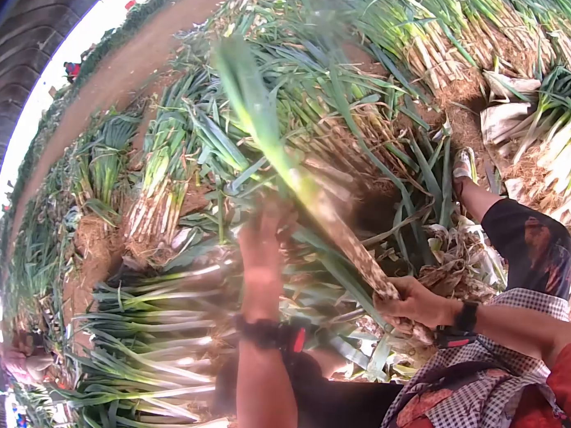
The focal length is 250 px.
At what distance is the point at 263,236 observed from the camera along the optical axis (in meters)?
0.328

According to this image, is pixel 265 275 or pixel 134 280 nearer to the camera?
pixel 265 275

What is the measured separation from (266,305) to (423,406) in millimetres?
290

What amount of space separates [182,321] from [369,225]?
2.615 feet

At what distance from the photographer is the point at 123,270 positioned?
120.7 centimetres

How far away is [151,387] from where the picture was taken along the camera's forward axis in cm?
63.4

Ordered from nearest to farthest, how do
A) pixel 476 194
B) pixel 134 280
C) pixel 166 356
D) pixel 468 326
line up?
pixel 468 326, pixel 476 194, pixel 166 356, pixel 134 280

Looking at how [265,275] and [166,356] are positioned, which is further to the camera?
[166,356]

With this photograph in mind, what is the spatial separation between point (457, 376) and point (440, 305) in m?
0.144

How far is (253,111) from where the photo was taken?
1.190ft

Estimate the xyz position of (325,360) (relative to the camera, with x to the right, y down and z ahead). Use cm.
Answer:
(8.9, 36.9, 55.6)

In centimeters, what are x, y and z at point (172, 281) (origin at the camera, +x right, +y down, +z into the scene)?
(-49.6, 27.8, 98.4)

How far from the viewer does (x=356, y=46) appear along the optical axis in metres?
1.056

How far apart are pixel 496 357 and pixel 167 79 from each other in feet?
7.876

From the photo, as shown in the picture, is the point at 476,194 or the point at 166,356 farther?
the point at 166,356

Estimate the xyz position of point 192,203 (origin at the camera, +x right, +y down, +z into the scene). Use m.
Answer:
(-0.451, -0.055, 1.162)

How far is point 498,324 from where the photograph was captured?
24.0 cm

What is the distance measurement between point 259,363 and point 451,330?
294 millimetres

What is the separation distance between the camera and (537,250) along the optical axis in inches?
11.55

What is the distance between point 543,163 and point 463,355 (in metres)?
0.703

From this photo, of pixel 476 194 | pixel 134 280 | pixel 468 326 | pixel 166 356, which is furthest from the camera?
pixel 134 280

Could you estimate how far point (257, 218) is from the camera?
1.133 ft

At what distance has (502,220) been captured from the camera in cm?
43.3
